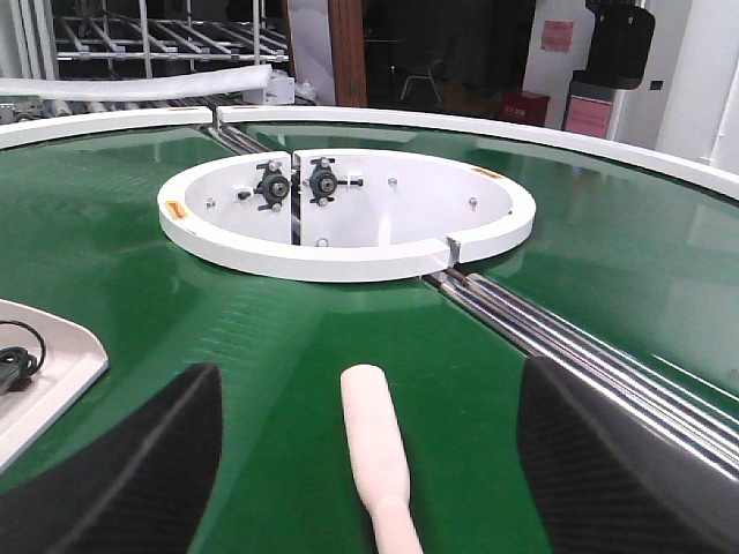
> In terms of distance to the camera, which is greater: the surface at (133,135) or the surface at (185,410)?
The surface at (133,135).
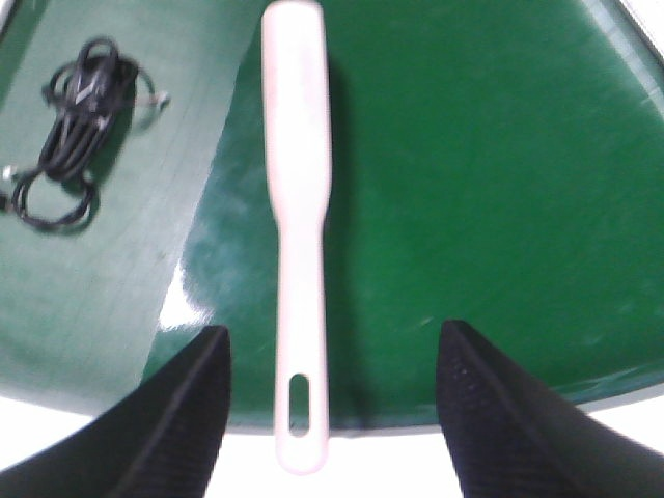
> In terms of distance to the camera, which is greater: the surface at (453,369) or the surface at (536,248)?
The surface at (536,248).
